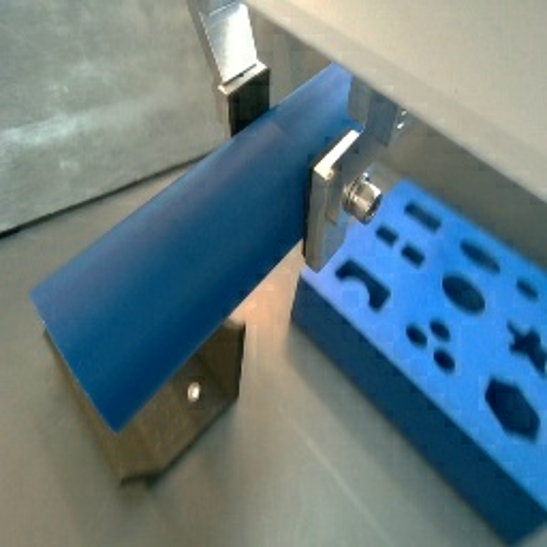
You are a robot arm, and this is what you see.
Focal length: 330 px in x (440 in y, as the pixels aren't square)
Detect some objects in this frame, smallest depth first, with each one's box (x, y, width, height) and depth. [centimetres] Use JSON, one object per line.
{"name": "metal bracket", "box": [303, 79, 107, 192], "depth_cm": 11.9}
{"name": "metal bracket", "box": [188, 0, 81, 137], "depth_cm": 13.1}
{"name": "metal bracket", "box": [47, 321, 199, 162], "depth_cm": 28.6}
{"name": "blue shape sorting block", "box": [293, 182, 254, 361], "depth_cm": 30.9}

